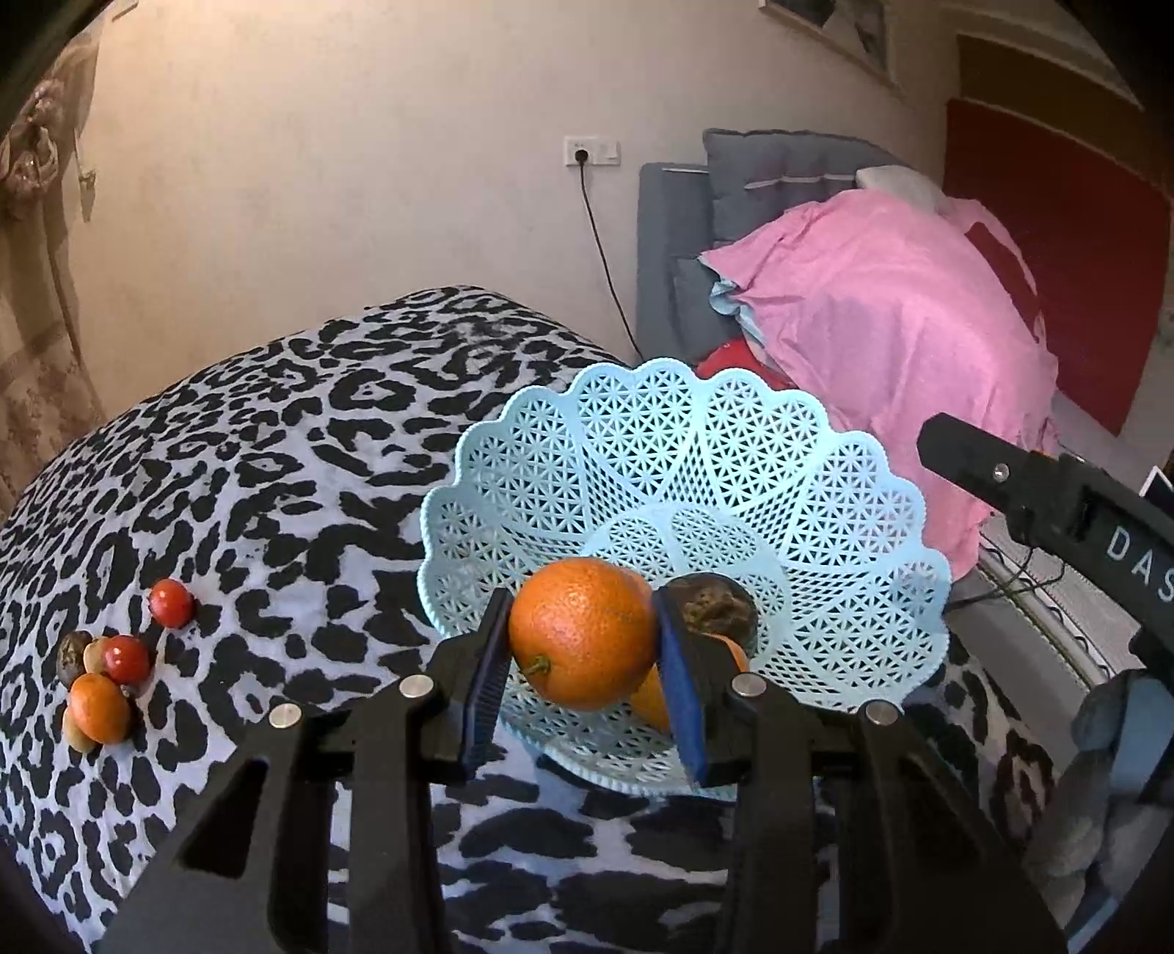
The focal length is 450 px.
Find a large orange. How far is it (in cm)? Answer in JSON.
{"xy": [580, 617], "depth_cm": 9.6}
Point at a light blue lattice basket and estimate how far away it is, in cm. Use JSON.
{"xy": [658, 472], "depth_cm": 24.6}
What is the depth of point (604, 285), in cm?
129.3
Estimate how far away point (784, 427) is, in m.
0.23
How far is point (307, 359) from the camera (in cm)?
38.0
